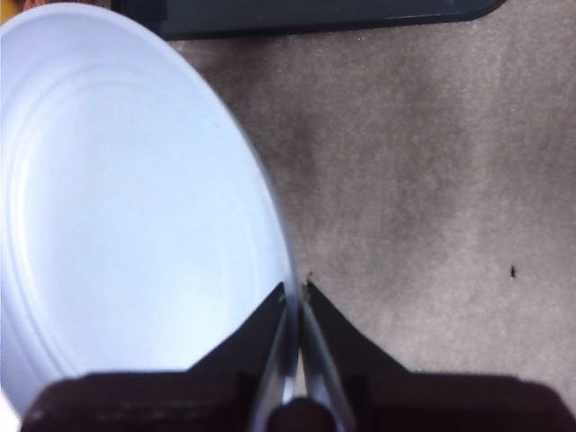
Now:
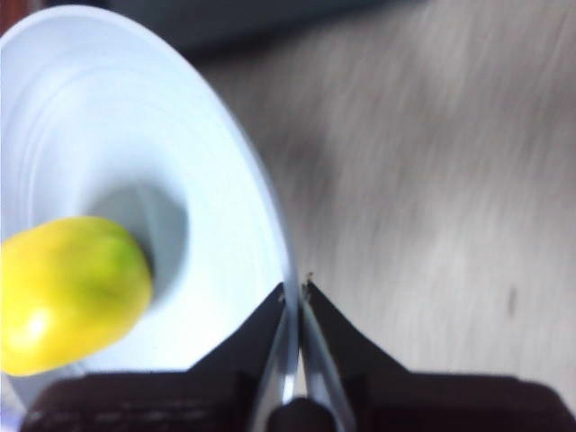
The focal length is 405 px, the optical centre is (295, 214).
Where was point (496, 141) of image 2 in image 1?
[515, 142]
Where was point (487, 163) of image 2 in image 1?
[505, 159]
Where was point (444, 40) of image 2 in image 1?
[483, 52]
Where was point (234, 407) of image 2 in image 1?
on the gripper
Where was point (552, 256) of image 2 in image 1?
[549, 244]
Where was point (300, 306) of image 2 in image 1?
on the gripper
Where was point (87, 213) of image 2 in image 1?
hidden
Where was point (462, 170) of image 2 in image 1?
[482, 163]
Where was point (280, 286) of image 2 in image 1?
on the gripper
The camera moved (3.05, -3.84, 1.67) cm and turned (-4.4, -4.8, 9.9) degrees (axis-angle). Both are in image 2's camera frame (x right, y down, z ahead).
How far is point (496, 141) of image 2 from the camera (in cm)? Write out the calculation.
Match in image 1: (515, 142)
Lens distortion: small
Without the rotation = (515, 142) rotated by (4.4, 4.8, -9.9) degrees = (546, 62)
Shift in y = 62 − 141 = -79 px
Pixels from centre = 62 − 214 = -152 px
Depth = (focal length × move down − pixels from centre × move ahead) ÷ shift = (405 × (-3.84) − (-152) × 1.67) ÷ (-79) = (-1555.2 − (-253.84)) ÷ (-79) = -1301.36 ÷ (-79) = 16.5 cm
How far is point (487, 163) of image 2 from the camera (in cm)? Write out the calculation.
Match in image 1: (505, 159)
Lens distortion: small
Without the rotation = (505, 159) rotated by (4.4, 4.8, -9.9) degrees = (538, 83)
Shift in y = 83 − 163 = -80 px
Pixels from centre = 83 − 214 = -131 px
Depth = (focal length × move down − pixels from centre × move ahead) ÷ shift = (405 × (-3.84) − (-131) × 1.67) ÷ (-80) = (-1555.2 − (-218.77)) ÷ (-80) = -1336.43 ÷ (-80) = 16.7 cm
